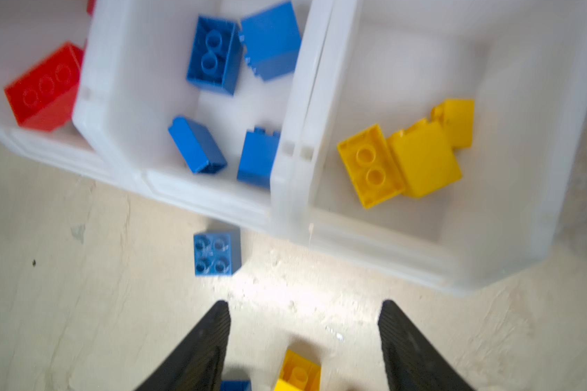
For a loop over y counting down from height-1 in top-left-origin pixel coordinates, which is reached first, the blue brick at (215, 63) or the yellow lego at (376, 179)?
the yellow lego
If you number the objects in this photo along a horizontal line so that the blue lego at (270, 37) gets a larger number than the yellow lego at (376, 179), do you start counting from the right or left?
right
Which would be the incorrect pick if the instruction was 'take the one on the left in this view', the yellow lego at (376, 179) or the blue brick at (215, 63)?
the yellow lego
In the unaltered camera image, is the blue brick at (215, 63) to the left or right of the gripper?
left
